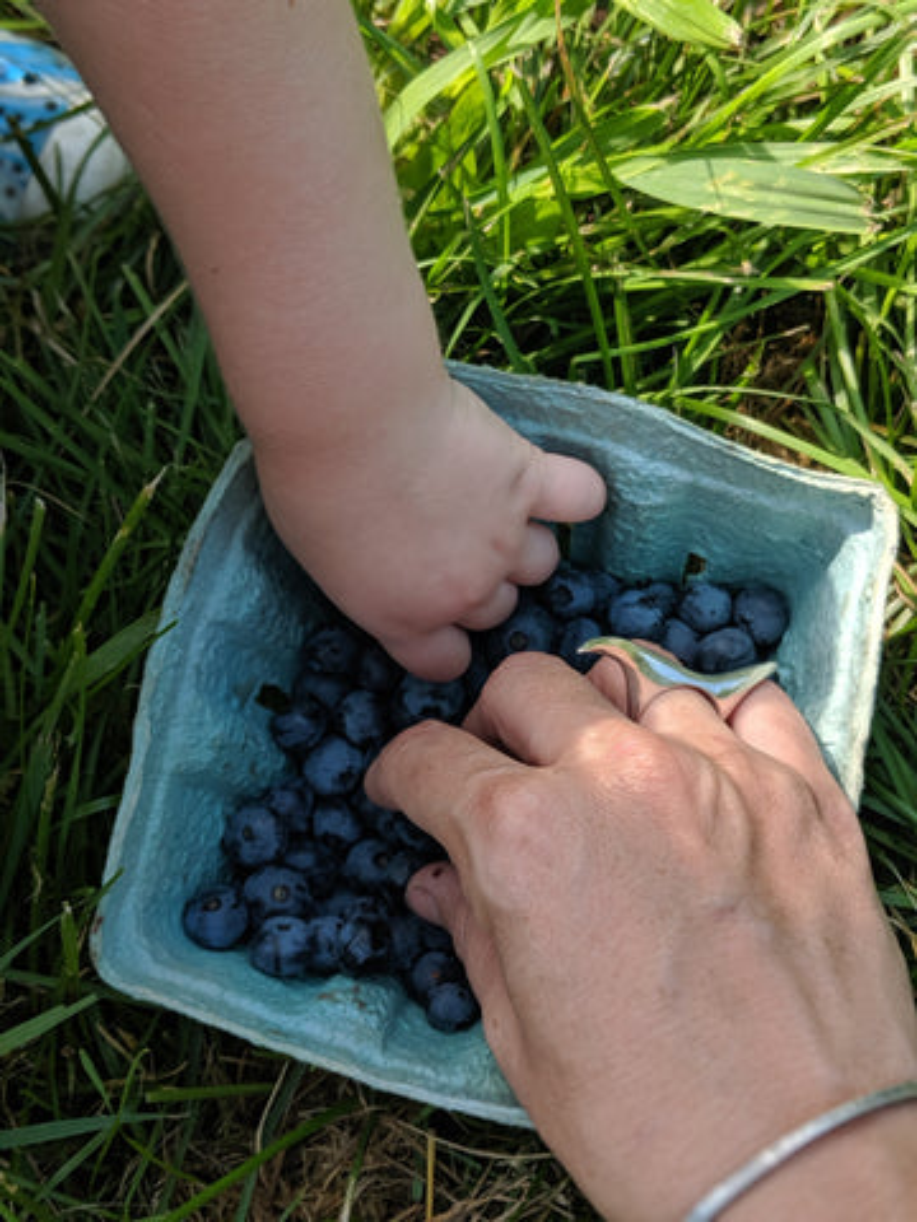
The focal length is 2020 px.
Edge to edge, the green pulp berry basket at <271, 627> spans 4.6 inches.
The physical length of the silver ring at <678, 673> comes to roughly 1.1 inches.
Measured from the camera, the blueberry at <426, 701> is 13.2 inches away.
